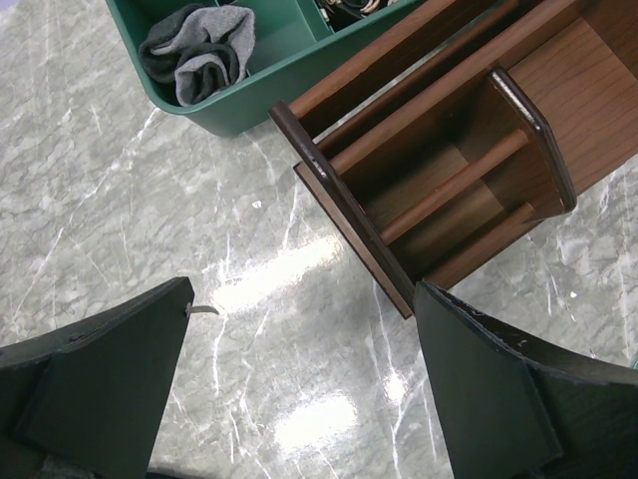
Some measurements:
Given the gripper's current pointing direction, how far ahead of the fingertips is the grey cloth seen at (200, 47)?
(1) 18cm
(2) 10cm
(1)
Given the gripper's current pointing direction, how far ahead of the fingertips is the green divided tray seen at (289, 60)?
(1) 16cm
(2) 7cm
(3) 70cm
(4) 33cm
(1)
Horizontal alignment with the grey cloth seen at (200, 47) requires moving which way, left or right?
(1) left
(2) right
(1)
